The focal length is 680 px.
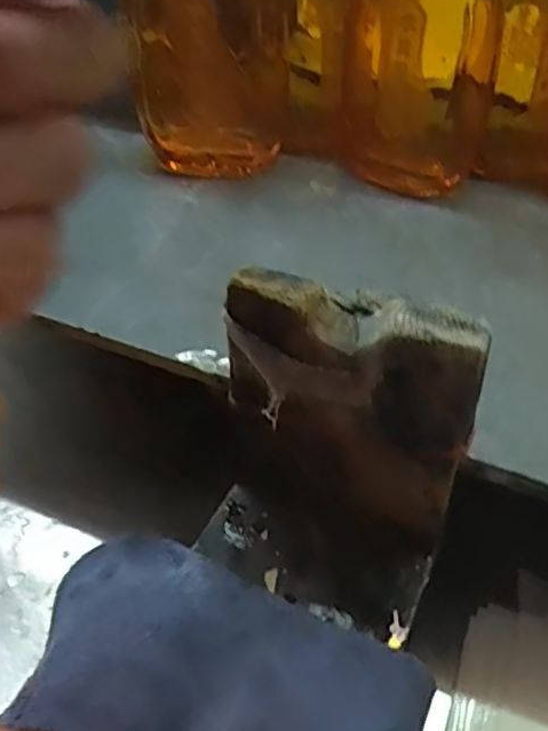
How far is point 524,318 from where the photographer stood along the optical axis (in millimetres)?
416

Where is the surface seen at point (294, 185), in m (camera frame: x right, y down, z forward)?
(0.016, -0.140, 0.526)

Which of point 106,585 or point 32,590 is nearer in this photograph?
point 106,585

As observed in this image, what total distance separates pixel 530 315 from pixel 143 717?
30.7cm

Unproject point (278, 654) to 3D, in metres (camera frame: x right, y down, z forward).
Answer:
(0.002, 0.124, 0.296)

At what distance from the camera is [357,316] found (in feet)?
1.007

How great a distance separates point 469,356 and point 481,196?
28.5 cm

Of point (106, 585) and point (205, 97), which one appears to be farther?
point (205, 97)

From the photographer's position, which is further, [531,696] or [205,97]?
[205,97]

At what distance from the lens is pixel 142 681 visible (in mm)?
283

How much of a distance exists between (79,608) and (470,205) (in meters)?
0.380

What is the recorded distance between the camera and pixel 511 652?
383mm

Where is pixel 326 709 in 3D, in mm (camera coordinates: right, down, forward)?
(21, 135, 272)

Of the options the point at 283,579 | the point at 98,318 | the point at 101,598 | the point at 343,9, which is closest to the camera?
the point at 101,598

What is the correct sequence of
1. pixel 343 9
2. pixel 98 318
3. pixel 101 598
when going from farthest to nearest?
pixel 343 9
pixel 98 318
pixel 101 598

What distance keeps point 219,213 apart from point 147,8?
147mm

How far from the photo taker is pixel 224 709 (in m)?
0.276

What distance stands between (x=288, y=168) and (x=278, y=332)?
266 millimetres

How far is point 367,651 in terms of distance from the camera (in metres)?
0.295

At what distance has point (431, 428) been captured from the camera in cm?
30.9

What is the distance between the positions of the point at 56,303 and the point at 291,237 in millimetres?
168

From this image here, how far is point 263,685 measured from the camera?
0.929ft

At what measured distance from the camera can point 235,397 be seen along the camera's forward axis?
0.357 meters
